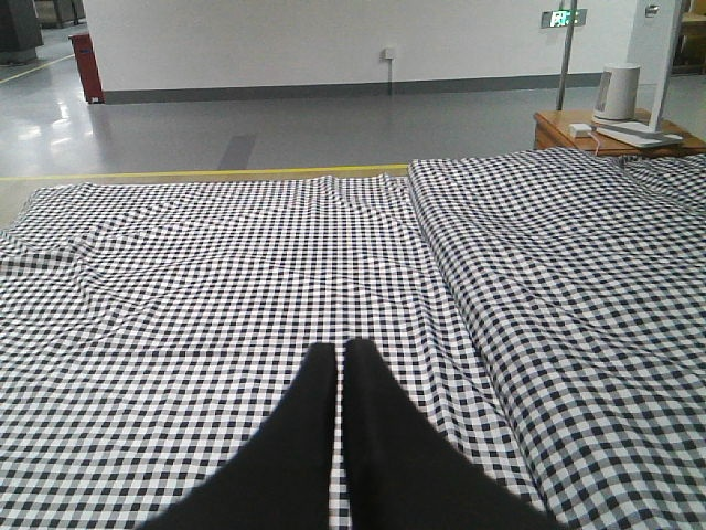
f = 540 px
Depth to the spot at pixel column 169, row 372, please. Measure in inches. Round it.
Roughly 32 in from the viewpoint.
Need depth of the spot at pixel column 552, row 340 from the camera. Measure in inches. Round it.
Depth: 28 in.
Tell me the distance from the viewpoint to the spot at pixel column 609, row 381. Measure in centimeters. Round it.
Roughly 65 cm from the viewpoint.
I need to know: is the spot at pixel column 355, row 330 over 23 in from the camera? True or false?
True
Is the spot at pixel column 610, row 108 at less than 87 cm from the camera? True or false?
False
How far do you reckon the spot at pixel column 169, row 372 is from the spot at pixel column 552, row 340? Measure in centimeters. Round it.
It comes to 54 cm.
